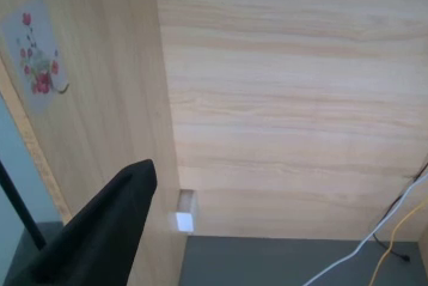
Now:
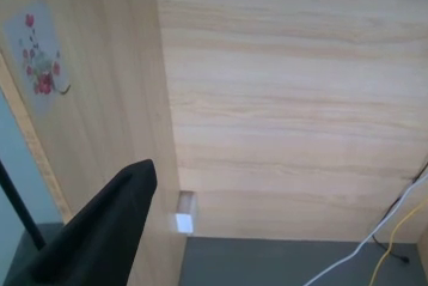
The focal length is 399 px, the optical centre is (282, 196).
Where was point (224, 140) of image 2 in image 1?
[224, 139]
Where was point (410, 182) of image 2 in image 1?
[411, 181]
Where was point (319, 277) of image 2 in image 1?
[320, 275]
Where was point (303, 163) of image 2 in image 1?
[303, 161]
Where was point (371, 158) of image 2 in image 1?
[372, 157]
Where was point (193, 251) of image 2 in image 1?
[193, 250]
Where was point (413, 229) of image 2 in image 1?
[413, 227]
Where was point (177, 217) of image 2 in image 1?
[177, 216]
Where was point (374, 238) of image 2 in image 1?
[375, 237]
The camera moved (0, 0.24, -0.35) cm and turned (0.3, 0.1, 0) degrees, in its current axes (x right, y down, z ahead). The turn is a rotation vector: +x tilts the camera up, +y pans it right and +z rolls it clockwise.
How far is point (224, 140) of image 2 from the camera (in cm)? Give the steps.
Same point in image 1: (224, 139)
Lens distortion: small
With the camera's turn undone = (224, 139) rotated by (-0.3, -0.1, 0) degrees = (223, 141)
Disparity in x = 223 - 224 = -1 px, too small to triangulate
Depth: about 96.3 cm
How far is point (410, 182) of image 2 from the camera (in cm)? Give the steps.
Same point in image 1: (411, 181)
Lens distortion: small
With the camera's turn undone = (411, 181) rotated by (-0.3, -0.1, 0) degrees = (410, 183)
Disparity in y = 183 - 182 = 1 px, too small to triangulate
Depth: about 111.1 cm
